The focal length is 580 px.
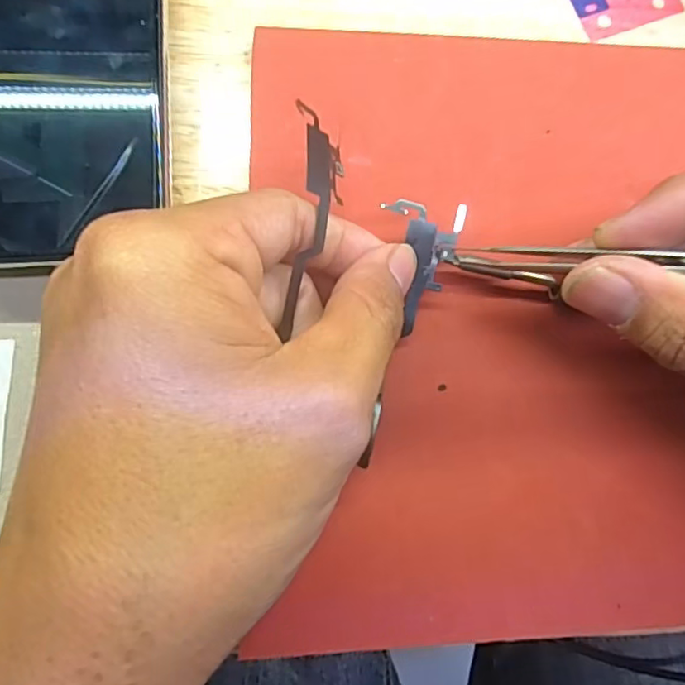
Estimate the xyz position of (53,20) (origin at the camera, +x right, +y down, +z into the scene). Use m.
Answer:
(-0.081, -0.092, 0.166)

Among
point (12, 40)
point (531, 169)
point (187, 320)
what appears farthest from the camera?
point (531, 169)

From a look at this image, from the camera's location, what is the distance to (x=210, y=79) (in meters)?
0.195

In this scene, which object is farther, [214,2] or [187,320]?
[214,2]

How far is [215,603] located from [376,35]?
0.175m

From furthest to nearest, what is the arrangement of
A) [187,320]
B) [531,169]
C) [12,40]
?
[531,169] → [12,40] → [187,320]

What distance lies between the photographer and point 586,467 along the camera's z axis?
18.2cm

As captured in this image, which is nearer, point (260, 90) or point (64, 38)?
point (64, 38)

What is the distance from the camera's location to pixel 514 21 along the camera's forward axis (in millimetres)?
197

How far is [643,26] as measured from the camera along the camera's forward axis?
19.7cm

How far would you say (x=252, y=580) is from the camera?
4.54 inches

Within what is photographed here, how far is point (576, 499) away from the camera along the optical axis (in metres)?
0.182

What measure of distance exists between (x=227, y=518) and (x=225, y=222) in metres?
0.060

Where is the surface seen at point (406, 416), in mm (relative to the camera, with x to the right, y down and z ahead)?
(21, 22, 183)

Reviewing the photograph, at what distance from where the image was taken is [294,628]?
181 millimetres

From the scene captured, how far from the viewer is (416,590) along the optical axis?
181 mm

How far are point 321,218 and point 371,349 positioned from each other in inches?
1.71

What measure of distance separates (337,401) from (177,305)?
0.120 ft

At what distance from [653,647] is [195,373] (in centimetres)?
31.2

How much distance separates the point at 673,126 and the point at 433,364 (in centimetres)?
12.3

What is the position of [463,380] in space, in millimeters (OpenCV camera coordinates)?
(39, 12, 184)

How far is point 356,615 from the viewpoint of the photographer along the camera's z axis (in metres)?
0.181

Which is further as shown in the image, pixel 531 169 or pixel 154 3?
pixel 531 169
